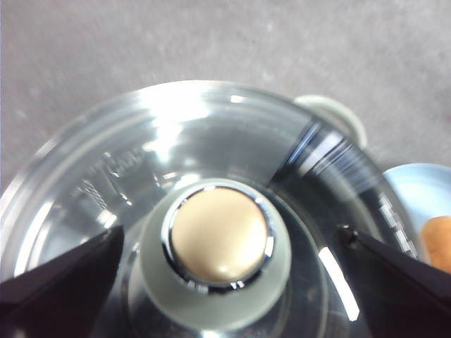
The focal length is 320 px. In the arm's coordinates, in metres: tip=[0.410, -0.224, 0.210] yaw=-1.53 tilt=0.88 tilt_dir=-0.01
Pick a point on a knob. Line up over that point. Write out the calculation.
Knob: pixel (218, 246)
Going straight down, the gripper lands at: (230, 234)
Offset right in the picture ≈ -0.004 m
Offset up in the picture ≈ -0.006 m
Picture right, in the arm's axes = (cos(yaw), sin(yaw)) = (cos(-1.53), sin(-1.53)) = (0.041, -0.999)
Picture up, in the arm's axes = (-sin(yaw), cos(yaw)) = (0.999, 0.041)
Move = offset right × picture right + offset up × picture up = -0.004 × (0.041, -0.999) + (-0.006) × (0.999, 0.041) = (-0.006, 0.004) m
New position = tip + move = (0.410, -0.224) + (-0.006, 0.004) = (0.404, -0.220) m
Distance to move = √((-0.006)² + 0.004²) = 0.007 m
Already lined up (within 0.02 m)? 0.007 < 0.02, so yes
